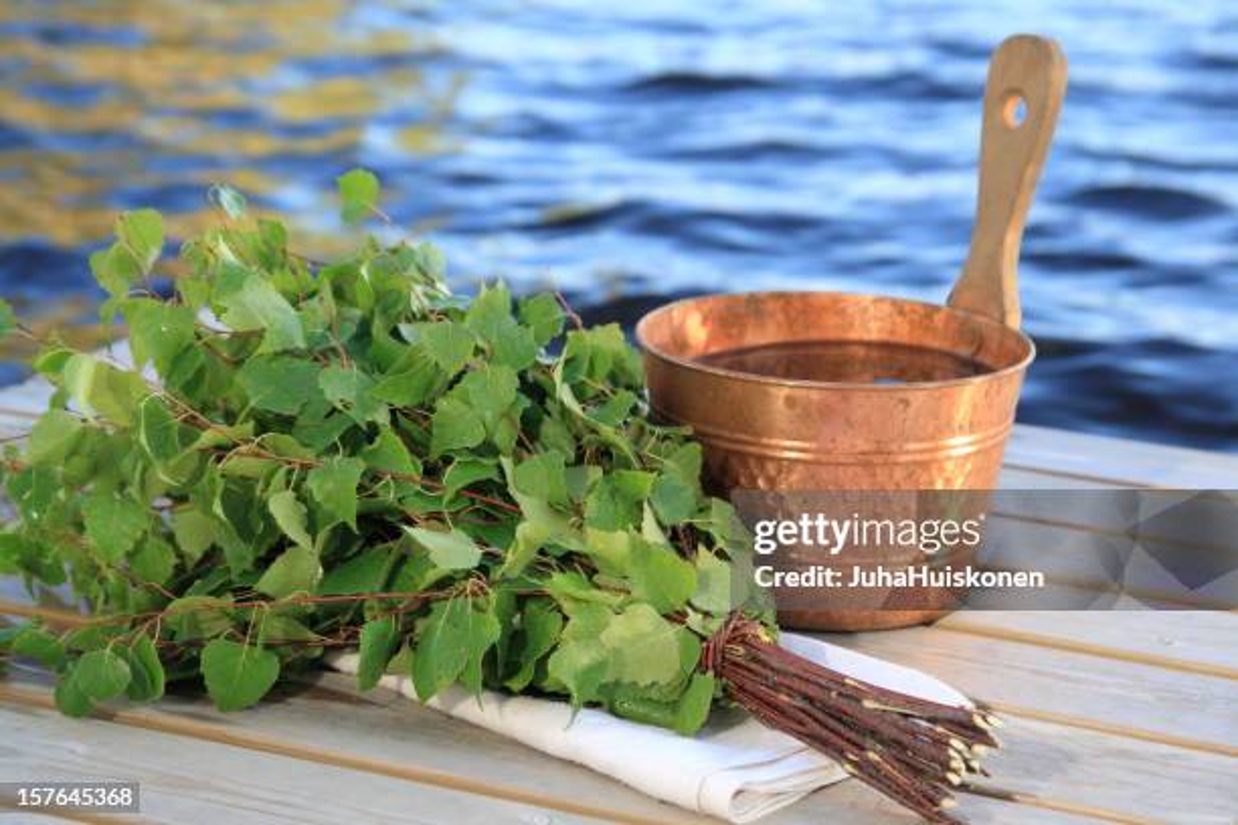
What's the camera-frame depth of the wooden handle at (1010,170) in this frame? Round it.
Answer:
Estimated at 166 cm.
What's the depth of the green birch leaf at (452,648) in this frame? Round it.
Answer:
Estimated at 142 cm.
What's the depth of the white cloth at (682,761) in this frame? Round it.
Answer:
Estimated at 139 cm.
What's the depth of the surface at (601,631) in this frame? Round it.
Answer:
Estimated at 141 cm.
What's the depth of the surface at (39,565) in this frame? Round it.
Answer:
Estimated at 156 cm.
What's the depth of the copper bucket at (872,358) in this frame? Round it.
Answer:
Estimated at 167 cm.
